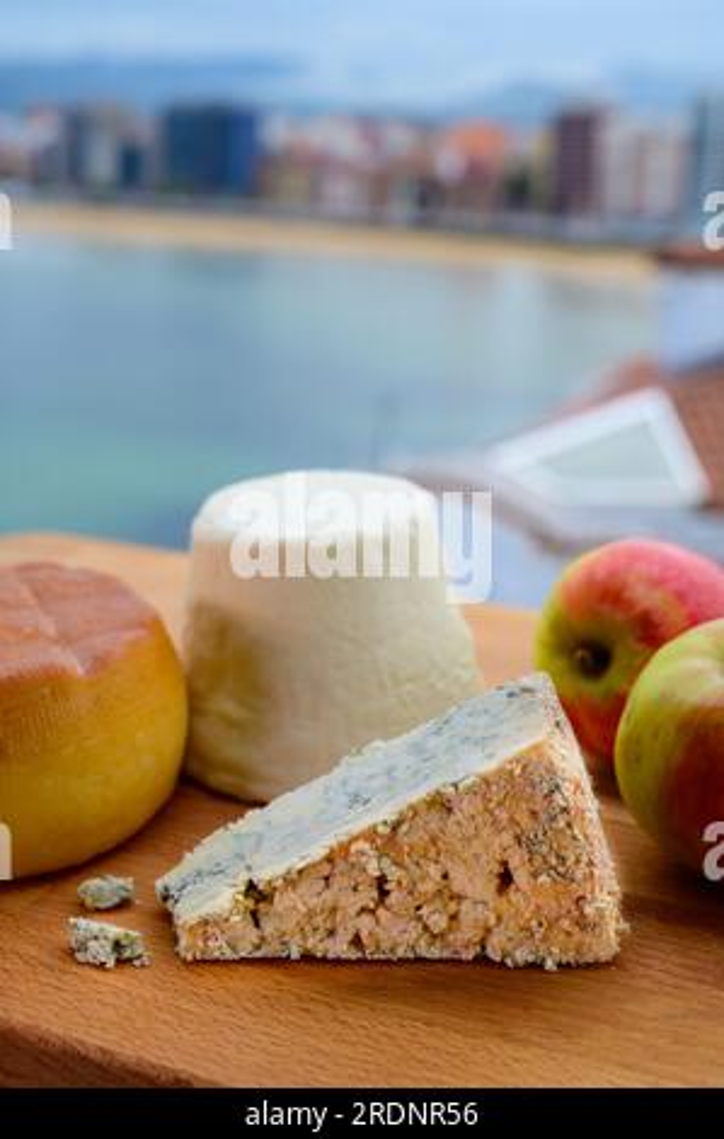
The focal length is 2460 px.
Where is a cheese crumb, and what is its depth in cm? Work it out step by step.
Pixel: (105, 943)
Opposite edges: (71, 934), (148, 958)
Size in the image = √((148 − 71)² + (958 − 934)²) = 81 px
Physical size ≈ 2.0 cm
Distance from the camera = focal length × physical size ÷ size in the image = 2460 × 2.0 ÷ 81 = 60.7 cm
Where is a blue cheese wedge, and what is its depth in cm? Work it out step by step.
Pixel: (420, 849)
Opposite edges: (168, 902), (594, 815)
Size in the image = √((594 − 168)² + (902 − 815)²) = 435 px
Physical size ≈ 10.8 cm
Distance from the camera = focal length × physical size ÷ size in the image = 2460 × 10.8 ÷ 435 = 61.1 cm
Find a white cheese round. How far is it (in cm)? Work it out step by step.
Pixel: (315, 626)
Opposite edges: (240, 798), (383, 478)
Size in the image = √((383 − 240)² + (798 − 478)²) = 350 px
Physical size ≈ 10.0 cm
Distance from the camera = focal length × physical size ÷ size in the image = 2460 × 10.0 ÷ 350 = 70.3 cm
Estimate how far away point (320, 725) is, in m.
0.70
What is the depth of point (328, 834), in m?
0.61
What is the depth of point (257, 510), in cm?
71.5
